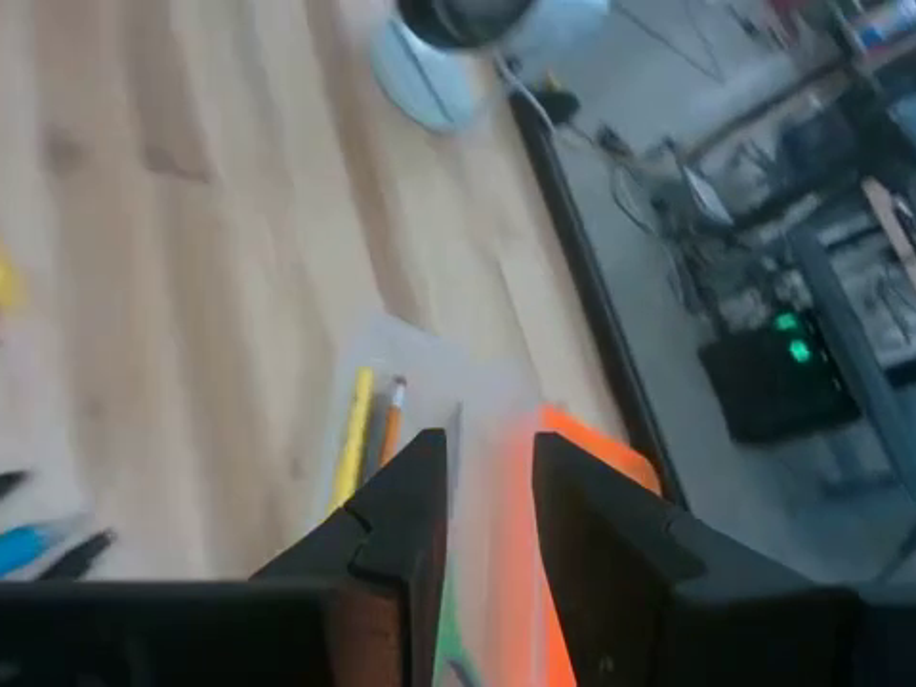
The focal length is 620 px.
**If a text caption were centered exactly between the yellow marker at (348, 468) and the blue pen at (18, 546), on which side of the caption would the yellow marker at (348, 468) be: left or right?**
Right

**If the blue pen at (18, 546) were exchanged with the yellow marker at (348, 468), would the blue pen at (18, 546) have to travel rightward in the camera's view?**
Yes

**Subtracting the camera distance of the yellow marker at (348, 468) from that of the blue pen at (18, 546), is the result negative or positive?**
Negative

